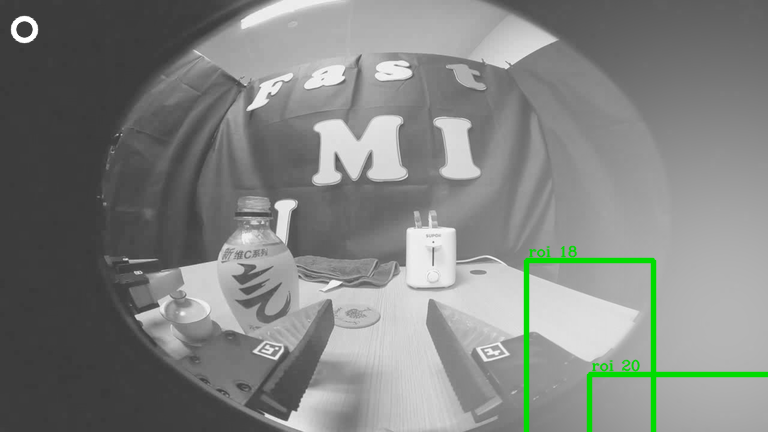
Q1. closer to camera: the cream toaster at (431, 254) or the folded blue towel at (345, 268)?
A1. The cream toaster is closest.

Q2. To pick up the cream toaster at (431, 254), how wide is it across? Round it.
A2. Something like 10 cm.

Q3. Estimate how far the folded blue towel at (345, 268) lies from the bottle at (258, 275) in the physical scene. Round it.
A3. Close to 40 cm.

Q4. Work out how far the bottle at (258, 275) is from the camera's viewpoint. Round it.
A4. 9 cm, roughly.

